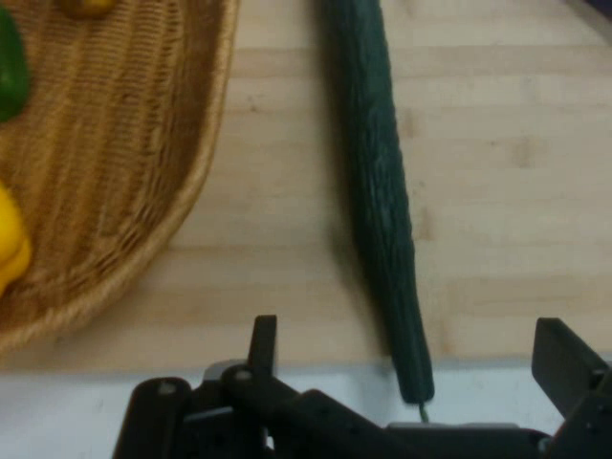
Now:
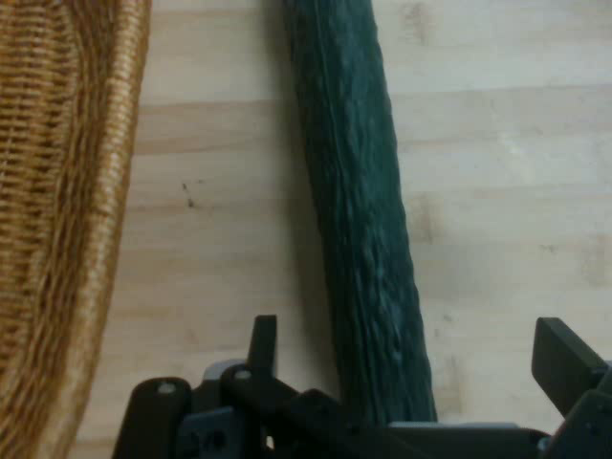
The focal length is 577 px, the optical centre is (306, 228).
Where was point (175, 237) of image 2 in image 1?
[244, 128]
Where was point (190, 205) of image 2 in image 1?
[253, 110]
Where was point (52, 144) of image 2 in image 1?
[167, 67]
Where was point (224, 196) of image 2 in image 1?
[276, 105]
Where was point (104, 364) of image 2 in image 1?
[198, 201]
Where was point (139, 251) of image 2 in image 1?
[220, 135]
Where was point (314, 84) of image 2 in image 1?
[338, 29]
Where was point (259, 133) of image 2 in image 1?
[300, 68]
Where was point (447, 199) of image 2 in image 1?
[424, 112]
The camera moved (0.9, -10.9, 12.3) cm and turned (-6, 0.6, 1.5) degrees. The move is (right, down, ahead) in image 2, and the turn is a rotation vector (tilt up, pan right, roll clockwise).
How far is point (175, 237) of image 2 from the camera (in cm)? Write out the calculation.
In image 1: (244, 128)
Lens distortion: small
Without the rotation = (244, 128) rotated by (6, -0.6, -1.5) degrees = (233, 66)
Shift in y = 66 - 237 = -171 px
Pixels from centre = 66 - 228 = -162 px
Depth = (focal length · move down - pixels from centre · move ahead) / shift = (577 · (-10.9) - (-162) · 12.3) / (-171) = (-6289.3 - (-1992.6)) / (-171) = -4296.7 / (-171) = 25.1 cm
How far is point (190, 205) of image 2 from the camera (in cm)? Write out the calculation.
In image 1: (253, 110)
Lens distortion: small
Without the rotation = (253, 110) rotated by (6, -0.6, -1.5) degrees = (241, 47)
Shift in y = 47 - 205 = -158 px
Pixels from centre = 47 - 228 = -181 px
Depth = (focal length · move down - pixels from centre · move ahead) / shift = (577 · (-10.9) - (-181) · 12.3) / (-158) = (-6289.3 - (-2226.3)) / (-158) = -4063 / (-158) = 25.7 cm
